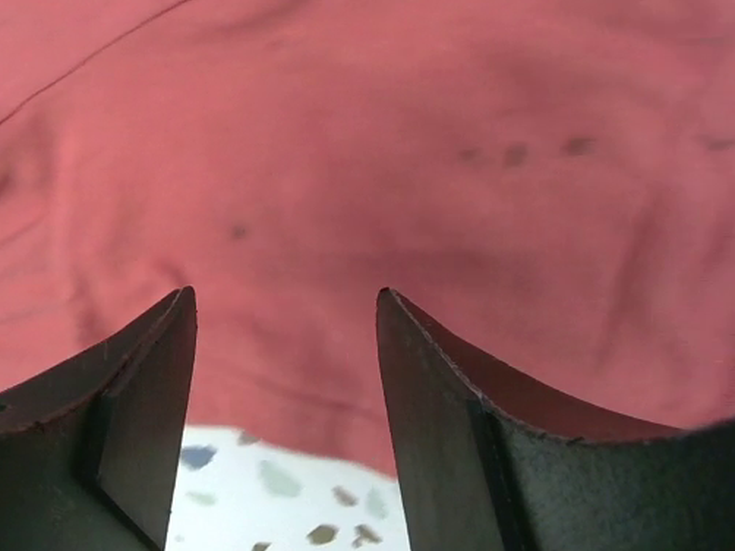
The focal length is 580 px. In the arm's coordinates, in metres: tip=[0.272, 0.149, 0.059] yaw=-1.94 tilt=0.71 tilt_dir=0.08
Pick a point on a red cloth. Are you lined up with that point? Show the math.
Red cloth: pixel (293, 94)
Spot straight below the gripper: (336, 253)
Error right in the picture ≈ -0.015 m
Error up in the picture ≈ 0.052 m
Picture right, in the arm's axes = (cos(yaw), sin(yaw)) = (cos(-1.94), sin(-1.94)) = (-0.361, -0.933)
Picture up, in the arm's axes = (-sin(yaw), cos(yaw)) = (0.933, -0.361)
Move = error right × picture right + error up × picture up = -0.015 × (-0.361, -0.933) + 0.052 × (0.933, -0.361) = (0.054, -0.005) m
Target = tip + move = (0.272, 0.149) + (0.054, -0.005) = (0.326, 0.144) m
Distance to move = √(0.054² + (-0.005)²) = 0.054 m
Lined up (within 0.02 m)? 0.054 ≥ 0.02, so no
